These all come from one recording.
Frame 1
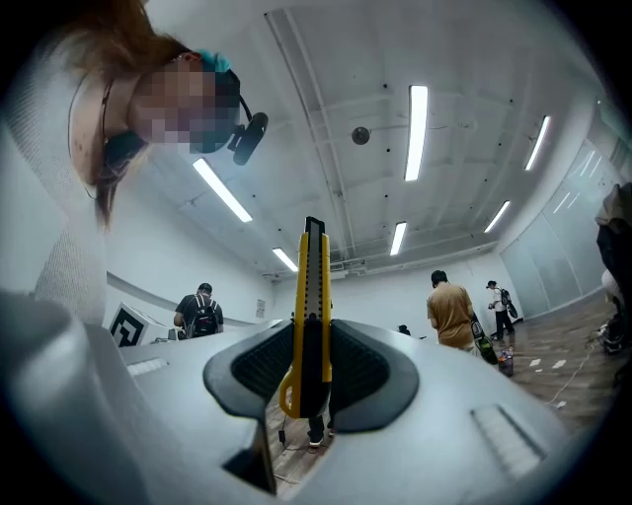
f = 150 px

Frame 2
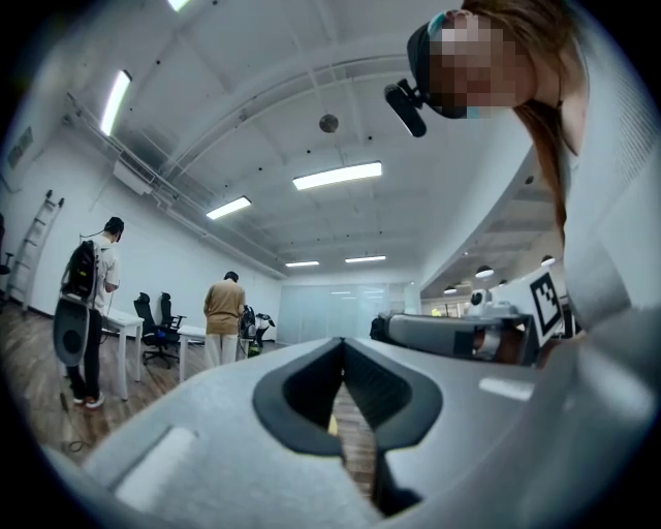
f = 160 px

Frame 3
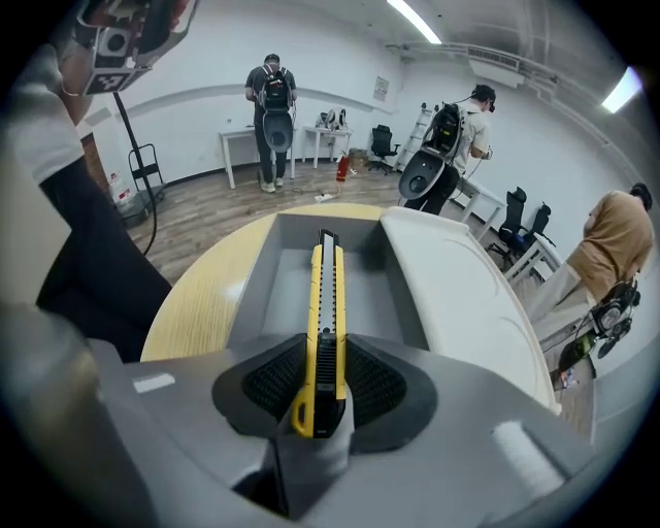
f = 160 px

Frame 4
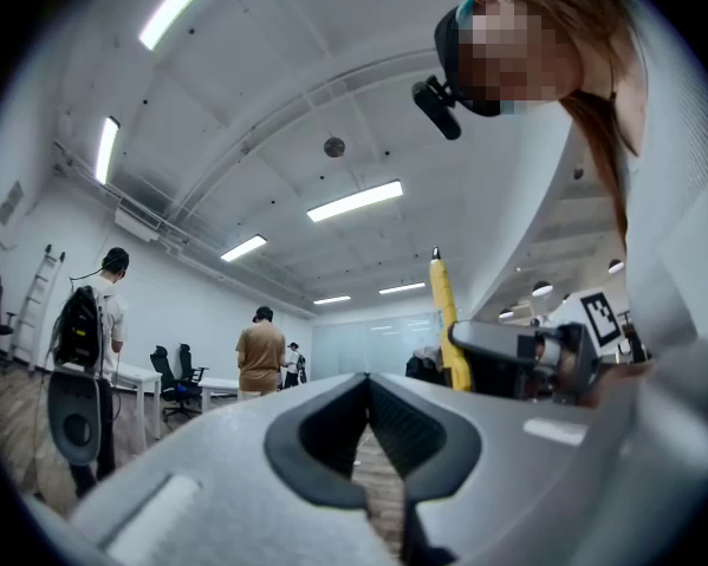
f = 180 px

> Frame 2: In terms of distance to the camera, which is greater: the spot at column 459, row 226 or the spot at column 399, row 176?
the spot at column 399, row 176
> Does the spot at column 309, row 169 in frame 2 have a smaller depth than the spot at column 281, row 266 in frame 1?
yes
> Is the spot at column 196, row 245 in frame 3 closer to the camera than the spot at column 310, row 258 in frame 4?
yes
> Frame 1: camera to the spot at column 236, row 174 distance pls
2.04 metres
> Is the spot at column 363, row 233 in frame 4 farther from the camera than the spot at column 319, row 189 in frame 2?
yes
